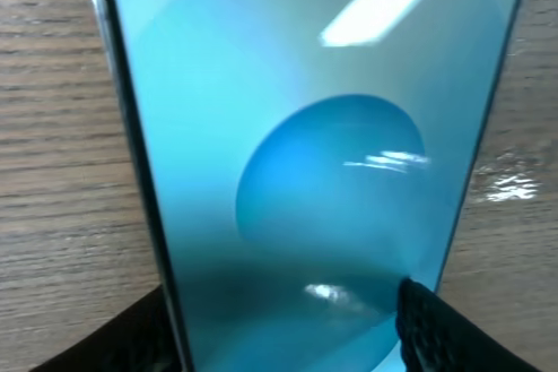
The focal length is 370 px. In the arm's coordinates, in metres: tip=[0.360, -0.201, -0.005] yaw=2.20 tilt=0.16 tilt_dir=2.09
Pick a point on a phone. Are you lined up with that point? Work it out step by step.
Phone: pixel (306, 72)
Going straight down, the gripper lands at: (295, 299)
Gap right in the image ≈ 0.002 m
Gap up in the image ≈ 0.059 m
Image right, in the arm's axes = (cos(yaw), sin(yaw)) = (cos(2.20), sin(2.20)) = (-0.589, 0.808)
Image up, in the arm's axes = (-sin(yaw), cos(yaw)) = (-0.808, -0.589)
Move = gap right · image right + gap up · image up = 0.002 · (-0.589, 0.808) + 0.059 · (-0.808, -0.589) = (-0.049, -0.033) m
Goal = tip + move = (0.360, -0.201) + (-0.049, -0.033) = (0.311, -0.234) m
Distance to move = √((-0.049)² + (-0.033)²) = 0.059 m
Lined up (within 0.02 m)? 0.059 ≥ 0.02, so no
